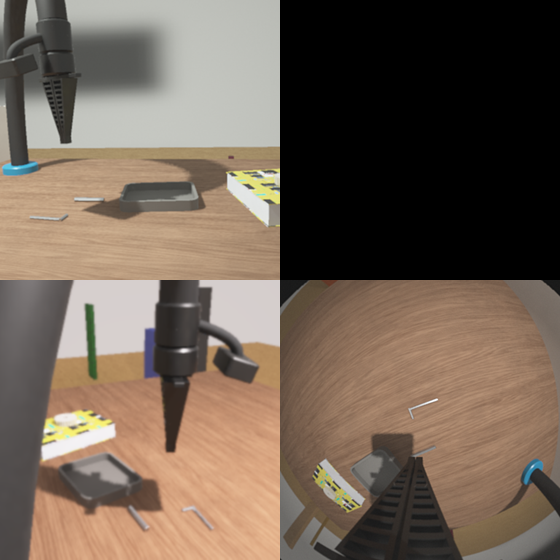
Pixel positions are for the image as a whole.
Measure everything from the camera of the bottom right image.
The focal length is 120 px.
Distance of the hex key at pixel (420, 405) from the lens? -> I'd say 21.9 cm.
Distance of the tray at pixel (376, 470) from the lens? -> I'd say 25.9 cm.
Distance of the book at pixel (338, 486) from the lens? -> I'd say 25.1 cm.
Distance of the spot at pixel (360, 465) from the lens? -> I'd say 26.0 cm.
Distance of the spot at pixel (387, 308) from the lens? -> I'd say 18.2 cm.
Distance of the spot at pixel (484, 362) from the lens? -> I'd say 19.5 cm.
